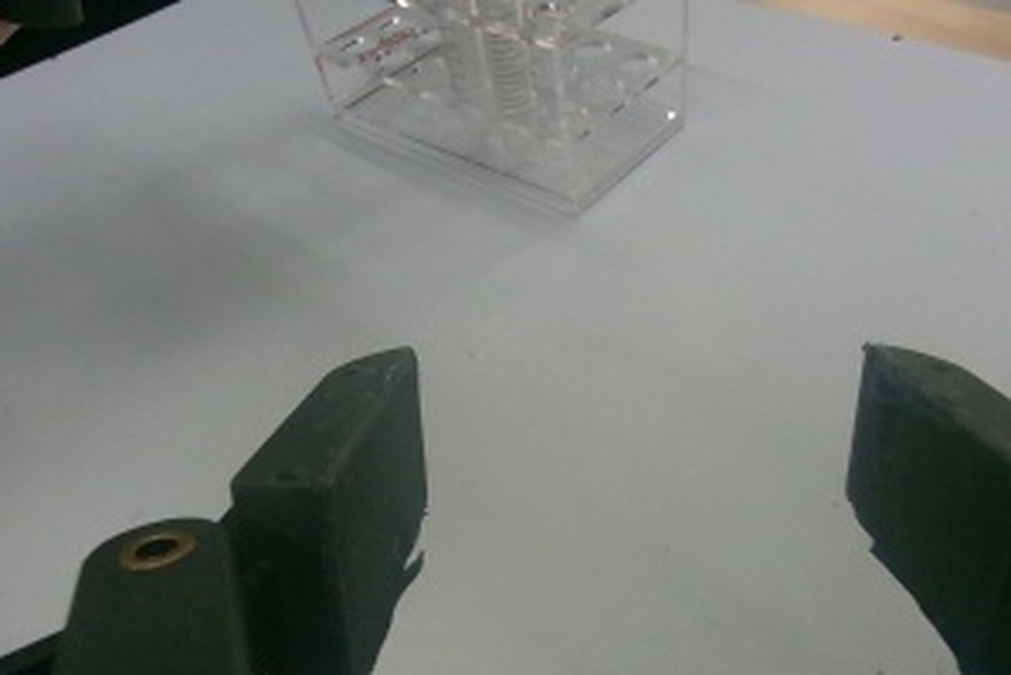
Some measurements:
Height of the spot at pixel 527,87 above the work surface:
4.6 cm
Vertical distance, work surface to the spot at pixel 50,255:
0.0 cm
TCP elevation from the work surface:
9.1 cm
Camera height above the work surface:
18.3 cm
